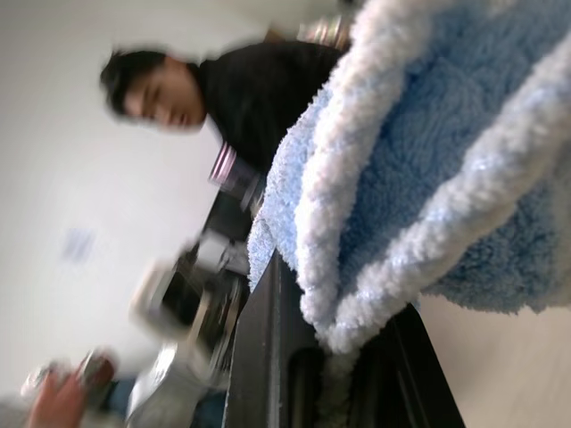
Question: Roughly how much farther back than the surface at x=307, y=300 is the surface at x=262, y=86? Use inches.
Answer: Roughly 32.0 inches.

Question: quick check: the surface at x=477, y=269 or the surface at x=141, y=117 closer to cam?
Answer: The surface at x=477, y=269.

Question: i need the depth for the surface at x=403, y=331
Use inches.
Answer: Roughly 2.5 inches.

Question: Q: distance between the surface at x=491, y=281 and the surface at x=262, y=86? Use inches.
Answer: Roughly 34.5 inches.

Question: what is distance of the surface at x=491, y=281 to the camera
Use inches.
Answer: Roughly 2.5 inches.

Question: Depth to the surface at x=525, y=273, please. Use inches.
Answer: Roughly 2.4 inches.

